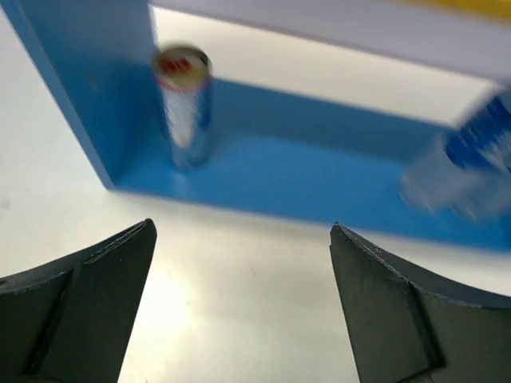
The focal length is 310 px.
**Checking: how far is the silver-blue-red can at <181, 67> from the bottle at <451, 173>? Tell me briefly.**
About 287 millimetres apart.

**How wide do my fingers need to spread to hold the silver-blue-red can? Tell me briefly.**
About 44 millimetres.

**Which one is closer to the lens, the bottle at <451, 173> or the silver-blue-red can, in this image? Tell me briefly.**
The silver-blue-red can.

